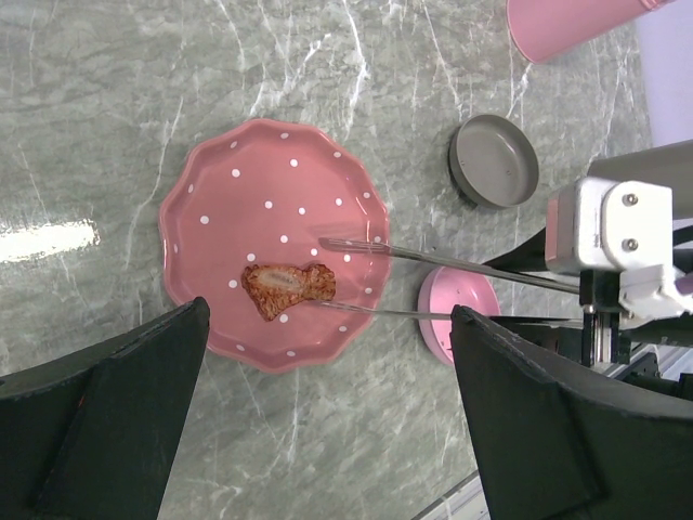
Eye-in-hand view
more distant: pixel (623,293) or pixel (220,345): Pixel (220,345).
camera-to-pixel (123,250) distance: 11.4 in.
estimated depth of pixel (378,366): 15.9 in.
more distant: pixel (591,264) or pixel (364,349): Pixel (364,349).
sensor-to-pixel (102,320) distance: 11.1 in.
